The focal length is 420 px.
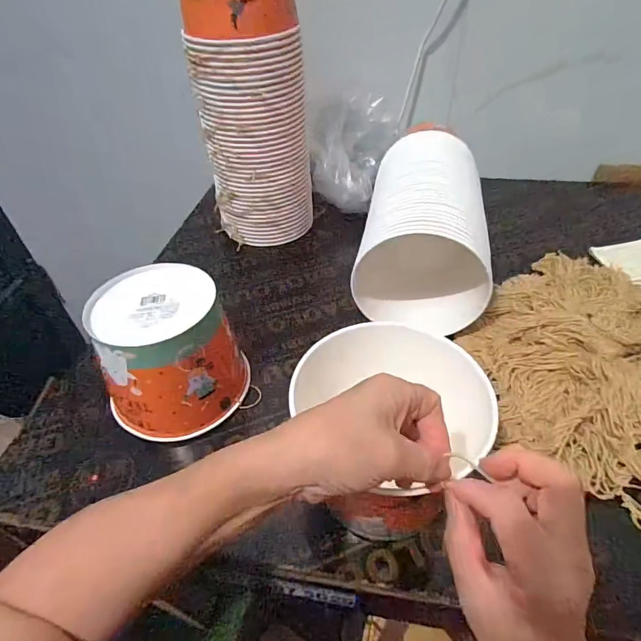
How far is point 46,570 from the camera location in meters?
0.26

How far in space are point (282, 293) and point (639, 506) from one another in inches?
18.93

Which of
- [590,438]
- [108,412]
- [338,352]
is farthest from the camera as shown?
[108,412]

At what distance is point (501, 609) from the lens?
0.719 ft

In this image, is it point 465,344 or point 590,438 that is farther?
point 465,344

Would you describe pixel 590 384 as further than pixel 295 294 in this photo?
No

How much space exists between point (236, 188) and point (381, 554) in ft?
1.74

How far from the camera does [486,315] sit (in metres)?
0.56

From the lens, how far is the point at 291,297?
0.62 metres

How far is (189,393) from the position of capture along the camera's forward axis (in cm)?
42.2

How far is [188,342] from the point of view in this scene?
1.320 ft

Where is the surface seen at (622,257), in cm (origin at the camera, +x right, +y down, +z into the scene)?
(48.3, -10.0, 66.4)

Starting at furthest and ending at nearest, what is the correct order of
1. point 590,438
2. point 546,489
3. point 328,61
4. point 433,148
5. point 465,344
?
point 328,61 > point 433,148 > point 465,344 > point 590,438 > point 546,489

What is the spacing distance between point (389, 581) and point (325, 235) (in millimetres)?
535

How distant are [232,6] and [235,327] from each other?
0.39 metres

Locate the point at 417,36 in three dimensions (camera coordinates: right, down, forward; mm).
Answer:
(168, -495, 724)

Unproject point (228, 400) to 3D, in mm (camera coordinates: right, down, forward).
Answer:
(-104, 89, 466)

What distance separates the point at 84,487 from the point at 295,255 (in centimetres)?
44.3

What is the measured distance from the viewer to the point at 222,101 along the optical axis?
56.2 cm

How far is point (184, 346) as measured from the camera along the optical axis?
399 mm

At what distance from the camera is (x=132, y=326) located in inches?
16.00

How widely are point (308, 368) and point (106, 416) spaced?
0.27 meters

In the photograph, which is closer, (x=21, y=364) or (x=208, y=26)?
(x=21, y=364)
